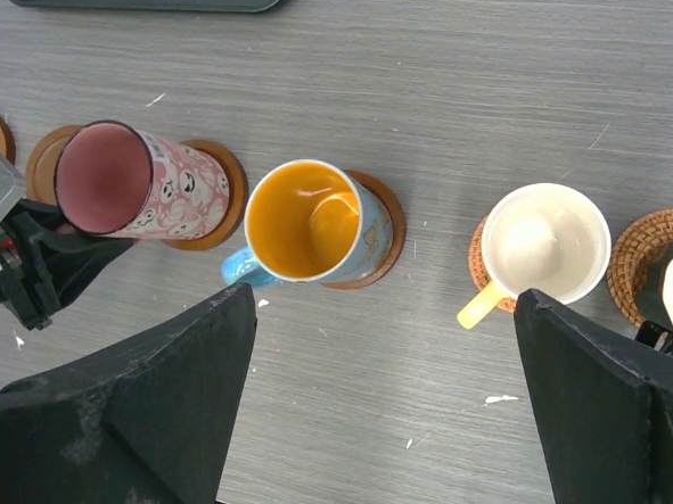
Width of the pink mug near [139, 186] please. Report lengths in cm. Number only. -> 8
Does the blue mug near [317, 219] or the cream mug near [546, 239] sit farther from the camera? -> blue mug
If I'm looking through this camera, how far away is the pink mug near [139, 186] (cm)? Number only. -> 36
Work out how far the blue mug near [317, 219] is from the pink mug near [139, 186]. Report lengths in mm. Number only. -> 146
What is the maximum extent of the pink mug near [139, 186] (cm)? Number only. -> 14
